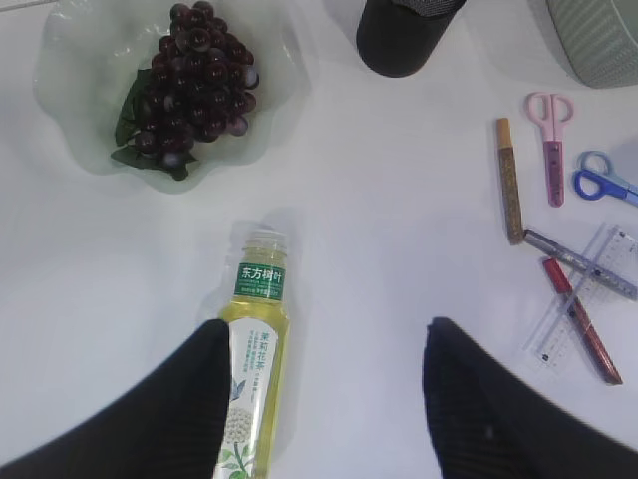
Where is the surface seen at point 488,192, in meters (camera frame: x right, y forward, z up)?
(0.170, 0.495, 0.031)

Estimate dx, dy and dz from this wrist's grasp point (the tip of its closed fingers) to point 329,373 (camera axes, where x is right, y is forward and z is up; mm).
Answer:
(7, 323, -104)

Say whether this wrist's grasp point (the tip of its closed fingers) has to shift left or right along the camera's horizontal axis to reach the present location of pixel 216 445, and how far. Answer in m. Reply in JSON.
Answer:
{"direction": "left", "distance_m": 0.024}

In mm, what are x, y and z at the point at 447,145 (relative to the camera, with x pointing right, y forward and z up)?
(130, 500, 79)

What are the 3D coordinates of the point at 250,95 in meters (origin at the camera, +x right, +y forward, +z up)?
(-0.063, 0.452, 0.117)

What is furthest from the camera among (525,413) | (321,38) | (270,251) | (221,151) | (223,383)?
(321,38)

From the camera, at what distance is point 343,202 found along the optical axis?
47.6 cm

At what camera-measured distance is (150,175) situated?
16.09 inches

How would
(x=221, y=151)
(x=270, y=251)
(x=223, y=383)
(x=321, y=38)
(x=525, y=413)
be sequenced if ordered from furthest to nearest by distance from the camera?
(x=321, y=38)
(x=221, y=151)
(x=270, y=251)
(x=223, y=383)
(x=525, y=413)

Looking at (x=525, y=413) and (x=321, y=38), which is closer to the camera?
(x=525, y=413)

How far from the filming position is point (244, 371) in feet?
1.237

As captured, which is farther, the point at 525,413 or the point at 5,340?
the point at 5,340

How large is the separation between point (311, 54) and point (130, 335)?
321mm

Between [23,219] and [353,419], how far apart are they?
34.4 cm

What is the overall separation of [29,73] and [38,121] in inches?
1.94

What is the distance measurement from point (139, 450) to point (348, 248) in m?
0.403

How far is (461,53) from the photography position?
52.3cm

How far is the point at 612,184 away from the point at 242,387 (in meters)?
0.414

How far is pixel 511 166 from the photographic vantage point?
1.611 ft

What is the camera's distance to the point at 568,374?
46.8 centimetres

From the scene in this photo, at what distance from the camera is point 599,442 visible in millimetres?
70

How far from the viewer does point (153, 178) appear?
0.408m

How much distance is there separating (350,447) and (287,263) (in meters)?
0.170

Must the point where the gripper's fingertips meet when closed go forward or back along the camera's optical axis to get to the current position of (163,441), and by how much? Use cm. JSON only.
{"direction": "back", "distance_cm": 4.7}

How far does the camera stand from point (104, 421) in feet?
0.248

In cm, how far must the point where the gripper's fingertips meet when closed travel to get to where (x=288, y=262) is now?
34.0
